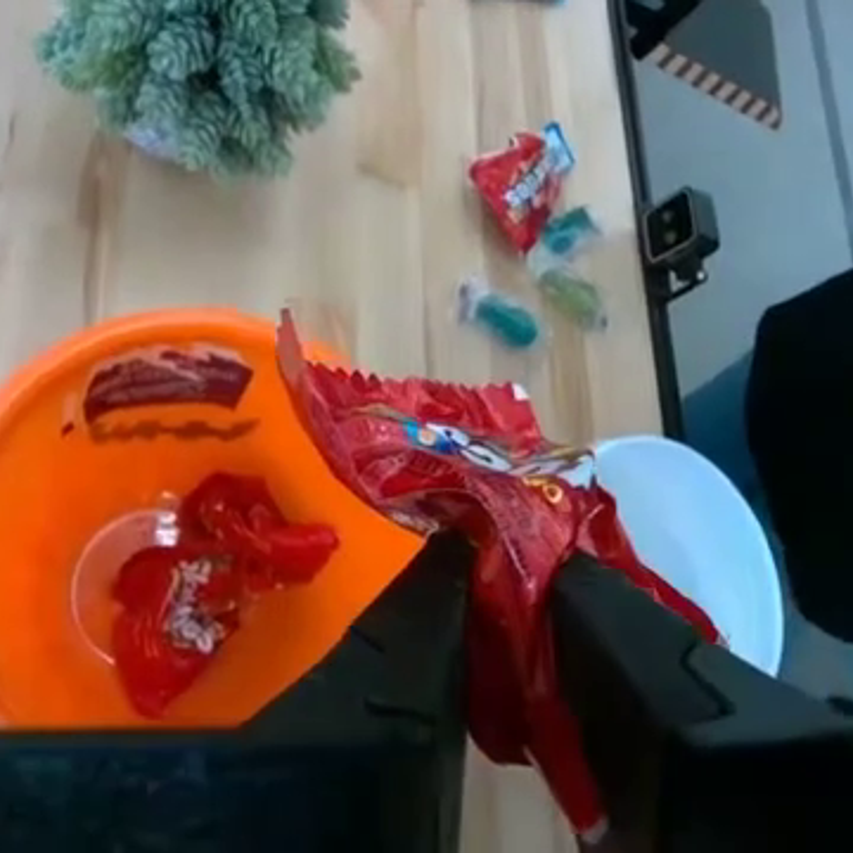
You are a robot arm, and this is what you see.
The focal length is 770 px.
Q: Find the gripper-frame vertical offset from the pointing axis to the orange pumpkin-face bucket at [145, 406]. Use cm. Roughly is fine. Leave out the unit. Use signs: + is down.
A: 4
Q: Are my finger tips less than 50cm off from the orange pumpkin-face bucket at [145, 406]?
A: yes
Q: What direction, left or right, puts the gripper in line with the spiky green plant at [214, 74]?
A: left
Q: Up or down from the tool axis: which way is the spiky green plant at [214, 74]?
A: up
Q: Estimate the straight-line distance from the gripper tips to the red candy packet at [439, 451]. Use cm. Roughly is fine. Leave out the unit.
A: 2
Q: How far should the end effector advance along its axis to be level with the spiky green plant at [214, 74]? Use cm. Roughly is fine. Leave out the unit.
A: 27
